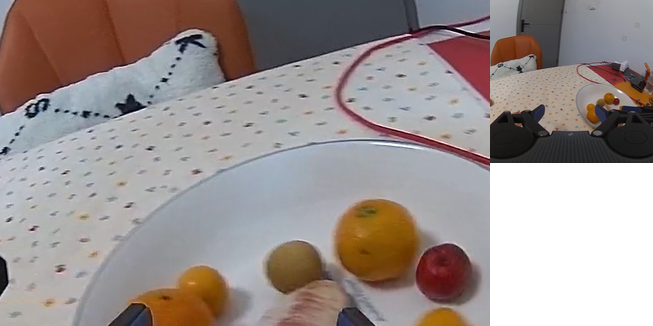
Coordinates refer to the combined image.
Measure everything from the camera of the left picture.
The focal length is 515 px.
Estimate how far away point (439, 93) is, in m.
0.377
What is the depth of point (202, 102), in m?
0.509
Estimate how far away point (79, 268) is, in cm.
32.5
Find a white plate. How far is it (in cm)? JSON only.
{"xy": [489, 180], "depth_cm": 21.9}
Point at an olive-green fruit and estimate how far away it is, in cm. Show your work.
Pixel: (294, 266)
Edges: (266, 277), (319, 253)
Span in pixels = √((319 − 266)² + (277 − 253)²) = 58 px
Actual span ≈ 2.7 cm
Depth = focal length × actual span ÷ span in pixels = 515 × 2.7 ÷ 58 = 24.0 cm
